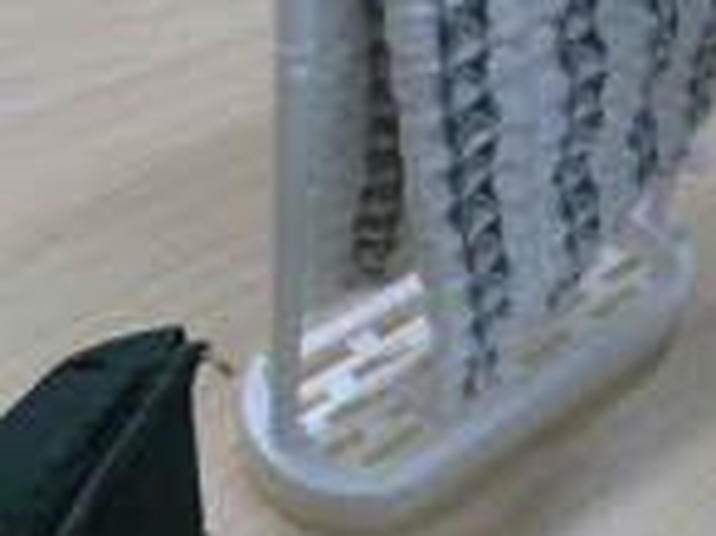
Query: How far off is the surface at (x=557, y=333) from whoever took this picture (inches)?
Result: approximately 13.4 in
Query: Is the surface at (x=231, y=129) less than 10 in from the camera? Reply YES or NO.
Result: NO
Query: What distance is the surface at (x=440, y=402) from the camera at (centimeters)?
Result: approximately 23.9 cm
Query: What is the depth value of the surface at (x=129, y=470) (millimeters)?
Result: approximately 73 mm
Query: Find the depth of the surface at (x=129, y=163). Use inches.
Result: approximately 15.8 in
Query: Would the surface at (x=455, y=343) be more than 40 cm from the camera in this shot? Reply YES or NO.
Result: NO
